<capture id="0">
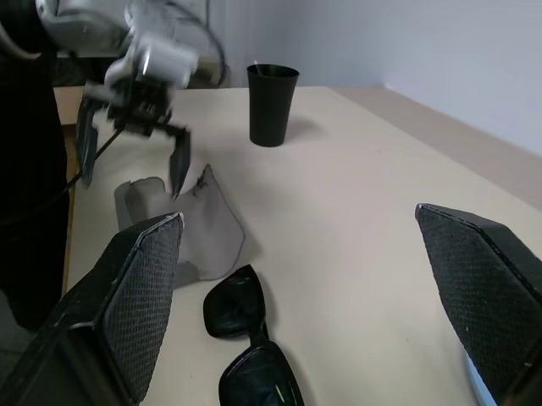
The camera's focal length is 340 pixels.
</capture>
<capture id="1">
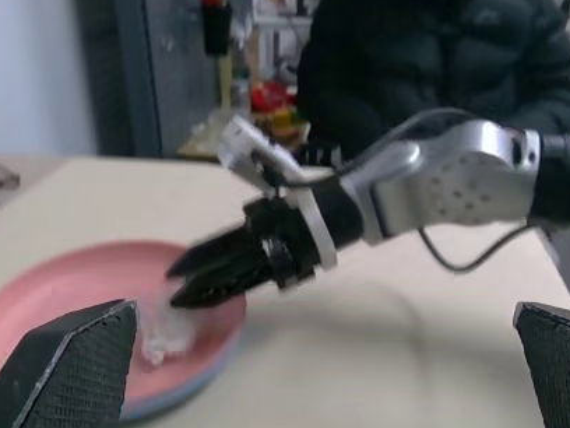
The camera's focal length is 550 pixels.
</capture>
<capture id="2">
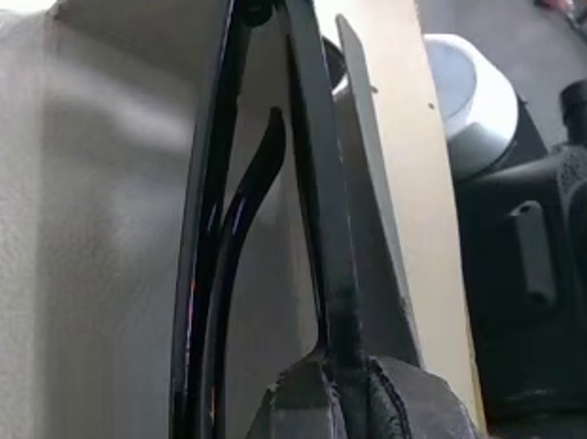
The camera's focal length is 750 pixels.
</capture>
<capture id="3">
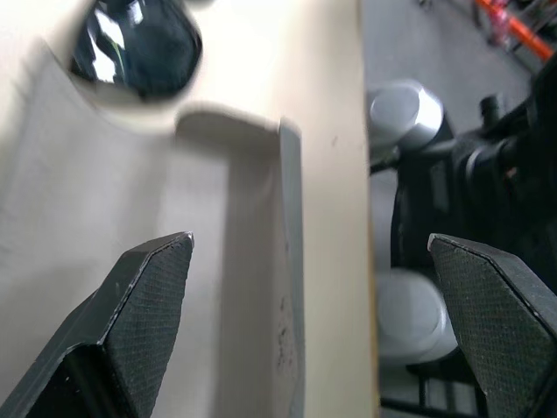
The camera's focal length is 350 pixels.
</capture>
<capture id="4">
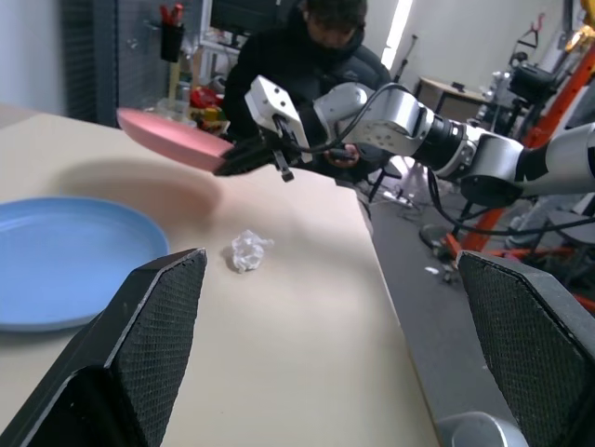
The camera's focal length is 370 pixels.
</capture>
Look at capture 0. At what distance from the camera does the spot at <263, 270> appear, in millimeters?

328

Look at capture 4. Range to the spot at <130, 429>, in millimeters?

61

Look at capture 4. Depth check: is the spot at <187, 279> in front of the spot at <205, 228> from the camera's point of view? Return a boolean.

true

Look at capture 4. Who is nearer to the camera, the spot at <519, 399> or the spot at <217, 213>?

spot at <519, 399>

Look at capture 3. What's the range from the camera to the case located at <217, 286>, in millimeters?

153

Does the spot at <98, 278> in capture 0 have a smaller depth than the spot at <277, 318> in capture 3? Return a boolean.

true

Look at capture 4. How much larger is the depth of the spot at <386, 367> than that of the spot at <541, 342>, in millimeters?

284

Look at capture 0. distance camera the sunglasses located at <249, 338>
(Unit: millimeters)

268

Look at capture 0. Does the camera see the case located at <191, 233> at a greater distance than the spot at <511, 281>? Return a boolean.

true

